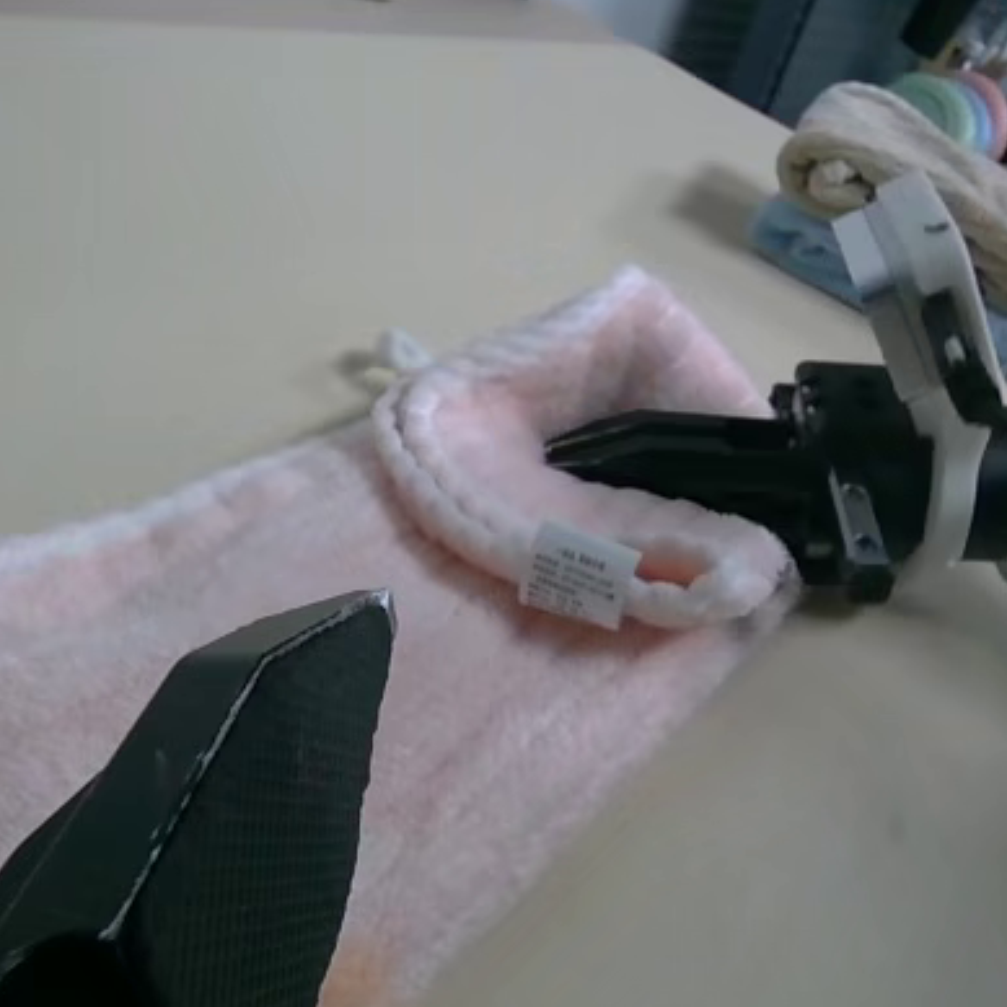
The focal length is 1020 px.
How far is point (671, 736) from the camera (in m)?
0.237
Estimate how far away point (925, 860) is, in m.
0.240
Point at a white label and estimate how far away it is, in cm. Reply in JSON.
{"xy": [578, 578], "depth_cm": 23.3}
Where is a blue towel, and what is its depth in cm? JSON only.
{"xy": [790, 236], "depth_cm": 54.3}
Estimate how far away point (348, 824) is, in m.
0.089
